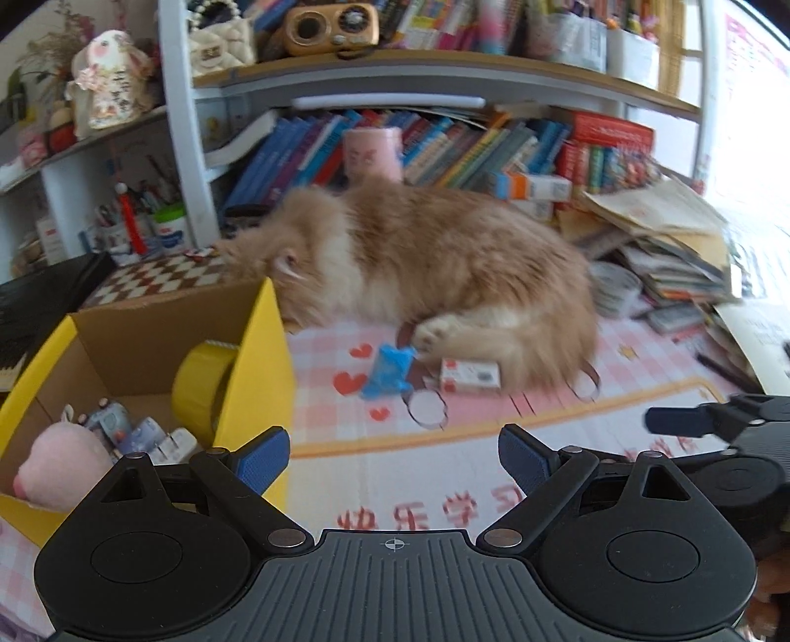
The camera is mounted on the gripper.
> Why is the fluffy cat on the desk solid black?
It isn't black; it's orange and cream.
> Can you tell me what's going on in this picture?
A long-haired cat is crouching on a cluttered desk in front of bookshelves, with an open box of small items beside it and black robotic grippers in the foreground.
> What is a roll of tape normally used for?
Sticking or sealing things together.
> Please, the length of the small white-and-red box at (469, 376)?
5.8 cm
